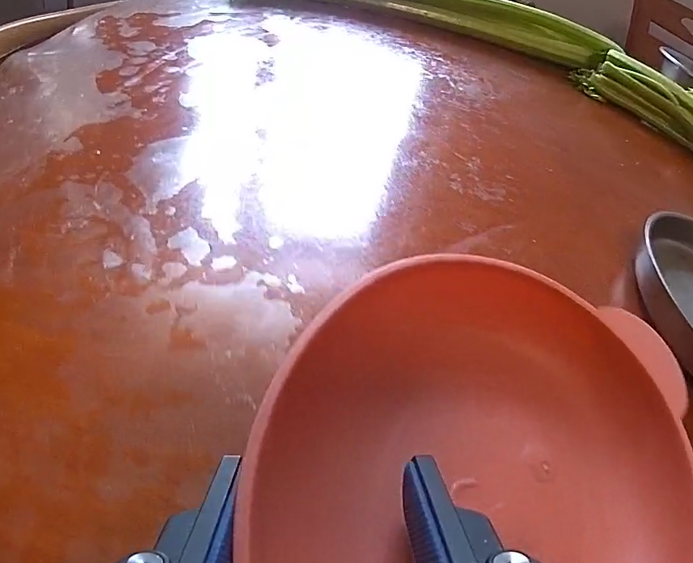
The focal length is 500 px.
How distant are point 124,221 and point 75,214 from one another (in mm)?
23

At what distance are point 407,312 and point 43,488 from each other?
11.9cm

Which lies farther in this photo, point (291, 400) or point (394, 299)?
point (394, 299)

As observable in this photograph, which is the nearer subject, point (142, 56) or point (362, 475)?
point (362, 475)

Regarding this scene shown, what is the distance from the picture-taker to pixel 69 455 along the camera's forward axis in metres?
0.118

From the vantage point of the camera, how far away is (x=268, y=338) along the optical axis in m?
0.160

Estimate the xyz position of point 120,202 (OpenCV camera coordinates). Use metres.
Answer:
(-0.095, -0.035, 0.193)

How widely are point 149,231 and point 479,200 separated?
155 mm

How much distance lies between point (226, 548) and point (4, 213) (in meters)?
0.176

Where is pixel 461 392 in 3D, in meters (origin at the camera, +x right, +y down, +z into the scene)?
(0.036, 0.034, 0.148)

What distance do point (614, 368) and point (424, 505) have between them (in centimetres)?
8.9

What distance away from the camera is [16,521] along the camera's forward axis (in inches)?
3.97

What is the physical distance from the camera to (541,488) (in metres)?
0.133

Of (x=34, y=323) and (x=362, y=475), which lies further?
(x=34, y=323)

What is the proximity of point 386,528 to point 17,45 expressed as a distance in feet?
2.011

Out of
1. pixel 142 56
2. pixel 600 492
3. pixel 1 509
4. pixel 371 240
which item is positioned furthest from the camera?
pixel 142 56

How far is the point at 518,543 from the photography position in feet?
0.396

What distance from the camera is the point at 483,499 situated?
129 millimetres

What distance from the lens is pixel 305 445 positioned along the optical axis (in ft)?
0.375

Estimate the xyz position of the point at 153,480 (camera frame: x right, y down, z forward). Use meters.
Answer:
(-0.053, 0.053, 0.120)

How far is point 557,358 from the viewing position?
0.502 feet

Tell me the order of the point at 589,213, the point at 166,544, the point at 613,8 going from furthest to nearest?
1. the point at 613,8
2. the point at 589,213
3. the point at 166,544

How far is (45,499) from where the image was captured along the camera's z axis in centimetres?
10.8
